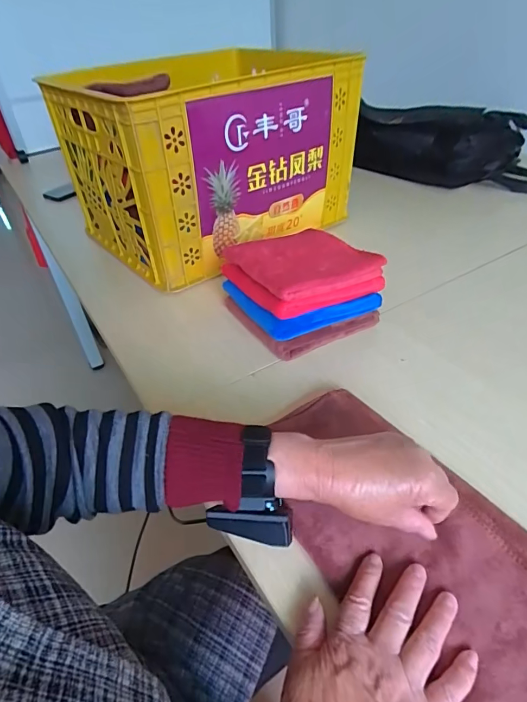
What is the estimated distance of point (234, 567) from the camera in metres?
0.51

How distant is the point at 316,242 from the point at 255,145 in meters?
0.22

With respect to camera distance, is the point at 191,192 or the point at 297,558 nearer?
the point at 297,558

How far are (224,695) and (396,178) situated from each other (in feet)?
4.25

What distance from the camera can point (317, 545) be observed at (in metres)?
0.35

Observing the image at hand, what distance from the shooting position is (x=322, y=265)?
55.7cm

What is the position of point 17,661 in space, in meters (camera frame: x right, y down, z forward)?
(-0.103, 0.130, 0.166)

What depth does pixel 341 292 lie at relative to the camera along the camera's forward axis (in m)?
0.55

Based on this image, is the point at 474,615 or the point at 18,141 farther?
the point at 18,141

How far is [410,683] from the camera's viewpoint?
26.6 centimetres

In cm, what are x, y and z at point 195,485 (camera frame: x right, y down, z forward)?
(-5.4, 10.6, 32.3)

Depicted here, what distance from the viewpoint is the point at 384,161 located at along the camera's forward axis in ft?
4.21

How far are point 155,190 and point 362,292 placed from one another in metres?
0.34

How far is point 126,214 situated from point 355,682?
2.395 feet

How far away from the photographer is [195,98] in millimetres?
647

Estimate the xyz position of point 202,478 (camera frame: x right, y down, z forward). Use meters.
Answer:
(-0.048, 0.100, 0.320)

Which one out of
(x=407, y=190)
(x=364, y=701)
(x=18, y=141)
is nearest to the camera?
(x=364, y=701)

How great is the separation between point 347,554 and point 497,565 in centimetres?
11.9

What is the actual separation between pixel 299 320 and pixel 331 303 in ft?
0.16

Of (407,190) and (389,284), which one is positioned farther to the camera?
(407,190)

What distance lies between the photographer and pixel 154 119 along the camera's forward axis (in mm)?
609

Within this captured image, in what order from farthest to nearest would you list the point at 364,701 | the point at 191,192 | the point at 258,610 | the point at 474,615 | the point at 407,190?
the point at 407,190
the point at 191,192
the point at 258,610
the point at 474,615
the point at 364,701

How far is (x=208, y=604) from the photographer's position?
0.47 metres
